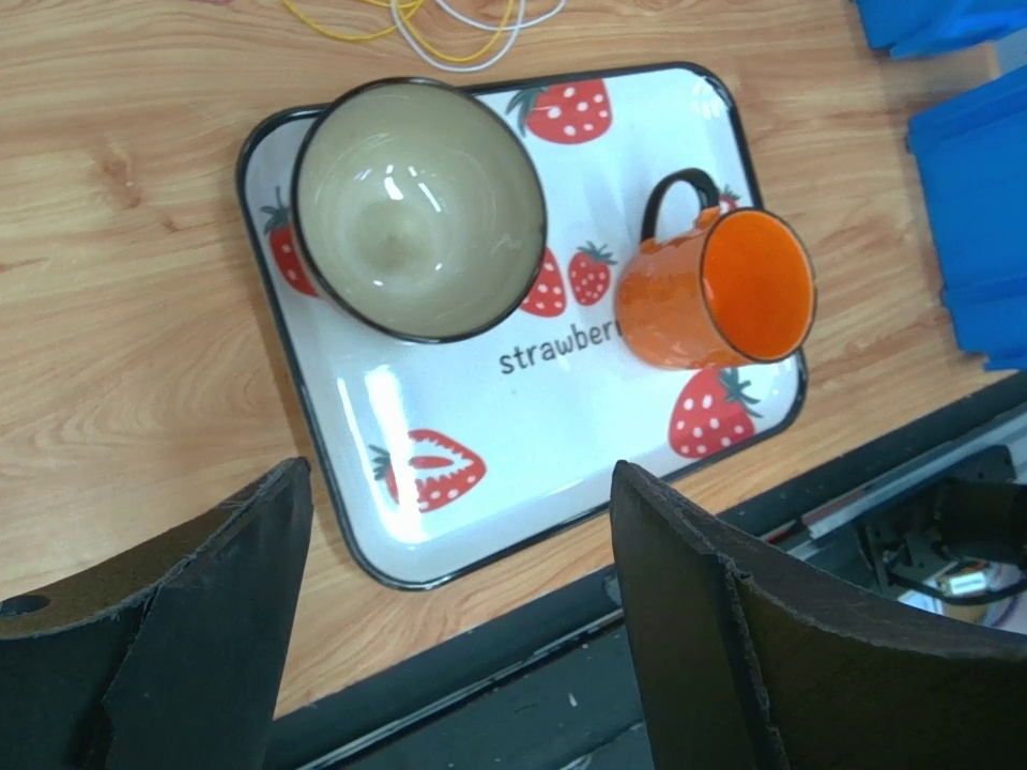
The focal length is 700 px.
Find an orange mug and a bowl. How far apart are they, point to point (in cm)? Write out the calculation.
Orange mug: at (675, 319), depth ≈ 40.1 cm
Bowl: at (418, 196), depth ≈ 38.4 cm
Gap across the image ≈ 16.1 cm
Depth gap = 40.1 - 38.4 = 1.7 cm
Total distance = √(gap across the image² + depth gap²) = √(16.1² + 1.7²) = 16.2 cm
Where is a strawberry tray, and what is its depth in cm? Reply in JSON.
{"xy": [476, 431], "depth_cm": 40.7}
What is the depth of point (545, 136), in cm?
44.0
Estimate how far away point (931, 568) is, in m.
0.543
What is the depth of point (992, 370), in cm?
57.1
